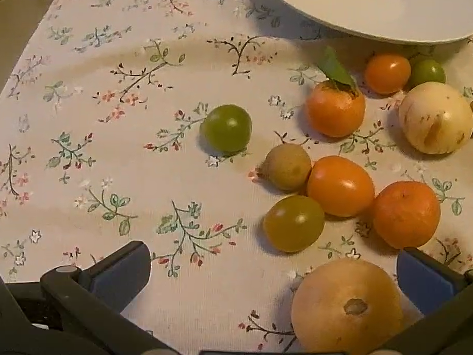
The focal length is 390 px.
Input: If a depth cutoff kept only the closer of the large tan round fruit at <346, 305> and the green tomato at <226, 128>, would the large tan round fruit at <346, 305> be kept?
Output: Yes
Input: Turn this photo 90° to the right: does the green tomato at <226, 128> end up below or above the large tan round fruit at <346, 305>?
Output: Above
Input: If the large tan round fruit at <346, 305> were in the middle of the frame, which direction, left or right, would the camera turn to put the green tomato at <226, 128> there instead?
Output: Left
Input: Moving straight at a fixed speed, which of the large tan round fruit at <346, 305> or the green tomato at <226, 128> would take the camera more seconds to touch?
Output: The green tomato
